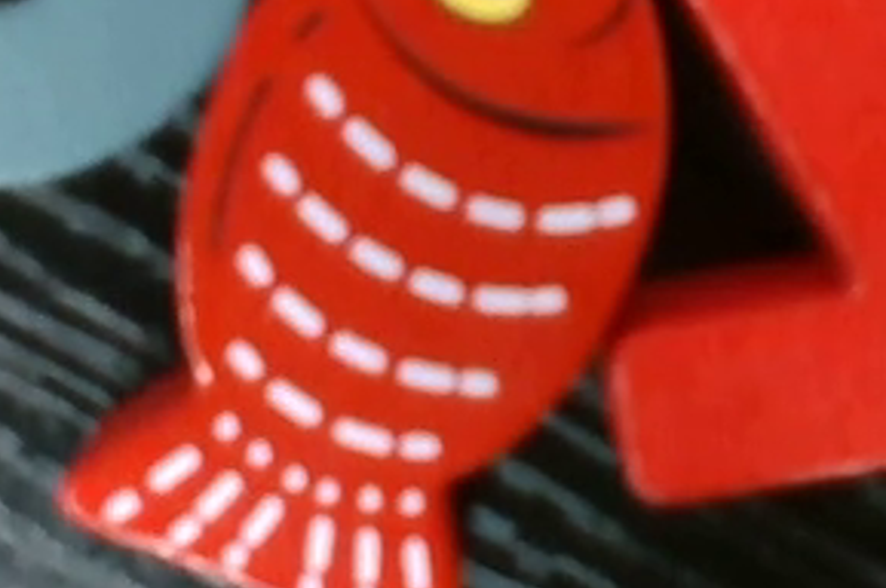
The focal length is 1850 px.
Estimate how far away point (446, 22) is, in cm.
9.1
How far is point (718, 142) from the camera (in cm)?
10.4
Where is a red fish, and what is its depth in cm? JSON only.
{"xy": [393, 255], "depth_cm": 9.4}
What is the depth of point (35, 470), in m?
0.110
